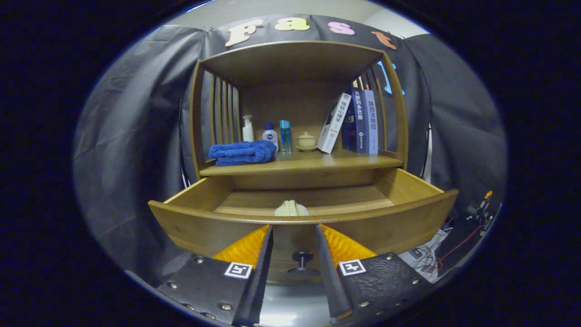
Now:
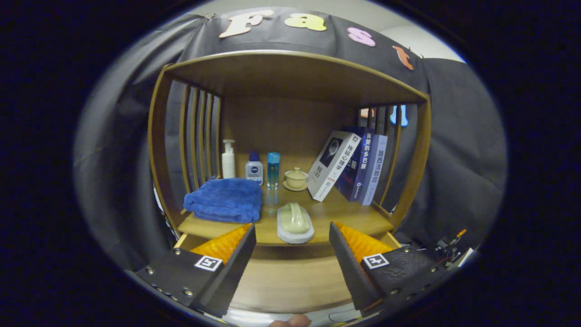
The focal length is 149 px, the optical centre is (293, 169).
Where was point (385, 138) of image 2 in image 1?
[370, 92]
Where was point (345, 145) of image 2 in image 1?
[339, 102]
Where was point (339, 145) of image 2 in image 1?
[336, 105]
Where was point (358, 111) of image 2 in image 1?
[351, 84]
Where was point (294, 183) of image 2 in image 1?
[304, 142]
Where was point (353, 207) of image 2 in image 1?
[361, 154]
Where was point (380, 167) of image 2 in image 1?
[375, 115]
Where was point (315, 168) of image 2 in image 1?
[322, 131]
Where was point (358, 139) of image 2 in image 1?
[349, 96]
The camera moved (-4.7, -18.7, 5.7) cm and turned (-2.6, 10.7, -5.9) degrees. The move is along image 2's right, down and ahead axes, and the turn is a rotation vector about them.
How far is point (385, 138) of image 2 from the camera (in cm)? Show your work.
Match in image 1: (370, 92)
Lens distortion: too large to triangulate
Estimated depth ≈ 35.5 cm
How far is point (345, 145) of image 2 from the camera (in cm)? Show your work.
Match in image 1: (339, 102)
Lens distortion: too large to triangulate
Estimated depth ≈ 39.7 cm
